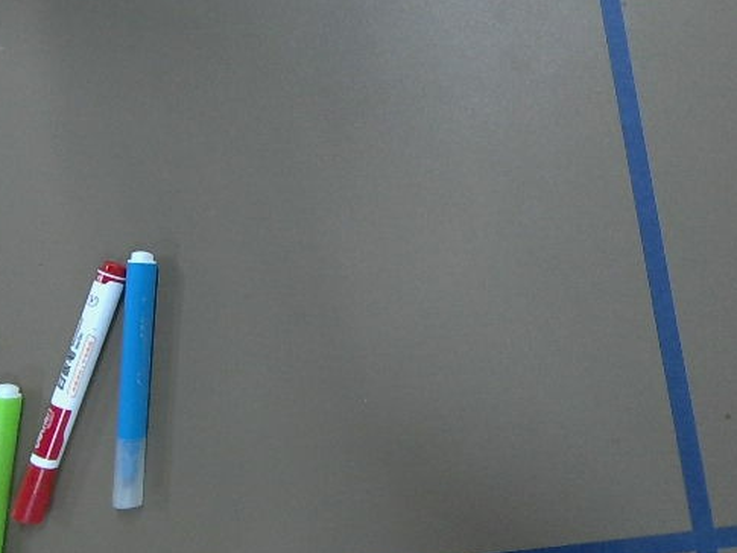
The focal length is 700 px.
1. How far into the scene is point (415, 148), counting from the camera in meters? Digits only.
0.370
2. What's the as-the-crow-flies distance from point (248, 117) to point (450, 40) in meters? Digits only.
0.116
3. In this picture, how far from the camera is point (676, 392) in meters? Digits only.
0.356
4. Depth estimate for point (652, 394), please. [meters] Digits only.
0.357
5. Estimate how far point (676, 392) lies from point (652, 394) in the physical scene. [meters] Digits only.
0.012
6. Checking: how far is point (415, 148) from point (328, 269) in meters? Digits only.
0.079
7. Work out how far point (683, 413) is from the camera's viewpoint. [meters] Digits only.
0.355
